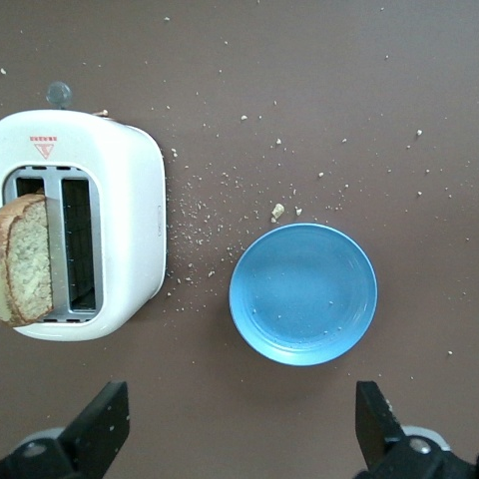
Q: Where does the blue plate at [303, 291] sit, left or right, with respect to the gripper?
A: right
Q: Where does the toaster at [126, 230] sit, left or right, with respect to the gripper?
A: left
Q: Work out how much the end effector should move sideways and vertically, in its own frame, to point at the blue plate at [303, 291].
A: 0.060 m to the right, 0.037 m down
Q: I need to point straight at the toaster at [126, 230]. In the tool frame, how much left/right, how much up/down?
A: 0.127 m to the left, 0.057 m up
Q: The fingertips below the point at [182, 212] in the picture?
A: yes
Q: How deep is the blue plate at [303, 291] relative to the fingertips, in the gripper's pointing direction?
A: around 0.371 m
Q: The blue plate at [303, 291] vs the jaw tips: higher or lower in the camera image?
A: higher
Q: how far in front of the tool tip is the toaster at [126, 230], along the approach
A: around 0.214 m
